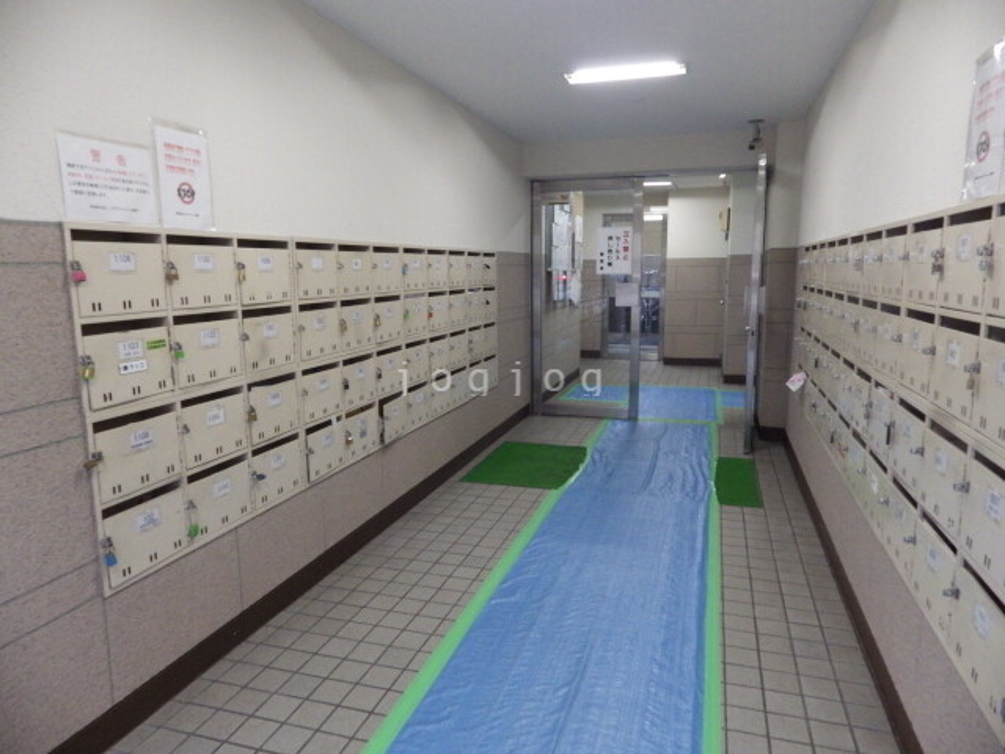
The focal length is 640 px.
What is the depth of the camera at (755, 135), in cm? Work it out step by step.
Edge pixels: (756, 119), (755, 151)
True size: about 23.6 cm
Apparent size = sqrt((756 - 755)^2 + (151 - 119)^2) = 32 px
Depth = focal length * true size / apparent size = 640 * 23.6 / 32 = 472.0 cm
